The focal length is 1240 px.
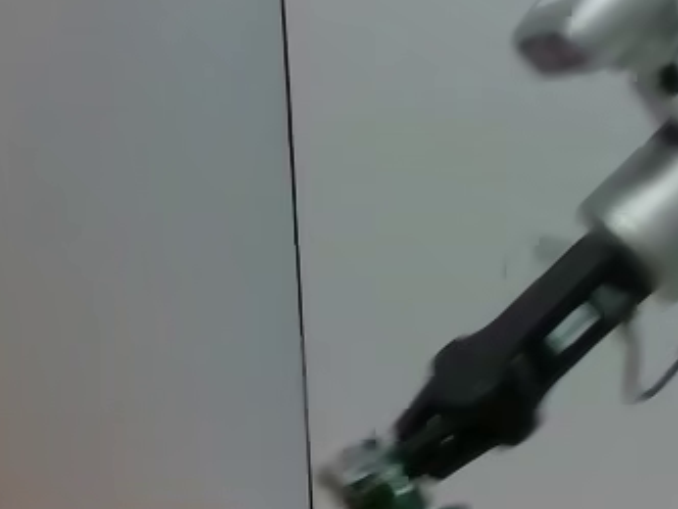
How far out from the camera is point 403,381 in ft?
3.00

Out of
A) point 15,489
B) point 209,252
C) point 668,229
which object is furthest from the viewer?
point 209,252

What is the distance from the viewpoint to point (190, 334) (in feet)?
2.61

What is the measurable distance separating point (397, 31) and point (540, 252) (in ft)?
0.63

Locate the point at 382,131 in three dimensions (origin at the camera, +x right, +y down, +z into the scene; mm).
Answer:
(32, -90, 908)

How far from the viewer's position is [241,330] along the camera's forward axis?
0.86 m

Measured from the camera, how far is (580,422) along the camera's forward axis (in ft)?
2.86

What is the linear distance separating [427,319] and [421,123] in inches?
5.62

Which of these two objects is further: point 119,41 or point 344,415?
point 344,415

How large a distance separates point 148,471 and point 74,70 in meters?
0.24

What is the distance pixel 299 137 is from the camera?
0.93 metres

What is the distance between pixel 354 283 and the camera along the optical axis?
0.92m

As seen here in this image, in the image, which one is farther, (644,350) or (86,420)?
(644,350)

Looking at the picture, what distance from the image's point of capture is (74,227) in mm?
683

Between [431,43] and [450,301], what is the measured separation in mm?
187

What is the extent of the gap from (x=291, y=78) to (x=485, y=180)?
167 millimetres

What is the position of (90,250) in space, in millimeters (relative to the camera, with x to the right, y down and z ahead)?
(-138, -2, 696)

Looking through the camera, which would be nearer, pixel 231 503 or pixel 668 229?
pixel 668 229

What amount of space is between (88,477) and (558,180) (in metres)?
0.38

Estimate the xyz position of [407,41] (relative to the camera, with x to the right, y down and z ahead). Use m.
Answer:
(0.050, -0.155, 0.898)

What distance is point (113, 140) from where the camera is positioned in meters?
0.72

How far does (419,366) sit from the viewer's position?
2.981 ft

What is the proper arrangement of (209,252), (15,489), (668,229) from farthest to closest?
(209,252) > (15,489) > (668,229)
